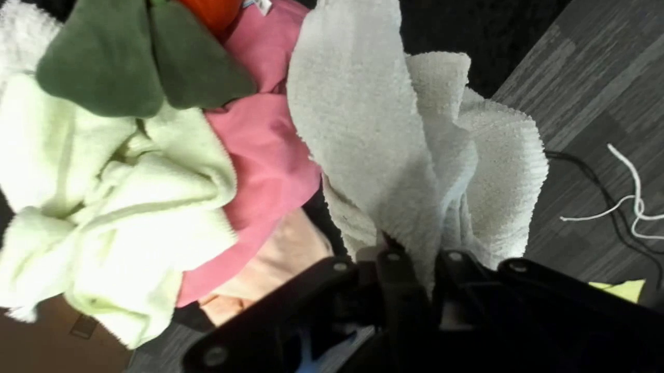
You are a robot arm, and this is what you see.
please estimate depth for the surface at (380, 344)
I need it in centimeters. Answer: ~8.8 cm
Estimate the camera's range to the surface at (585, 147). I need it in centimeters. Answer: ~138.1 cm
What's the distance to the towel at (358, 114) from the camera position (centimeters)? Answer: ~15.2 cm
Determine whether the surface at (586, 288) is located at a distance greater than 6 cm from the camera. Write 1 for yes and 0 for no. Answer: 1
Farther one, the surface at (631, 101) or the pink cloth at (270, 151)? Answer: the surface at (631, 101)
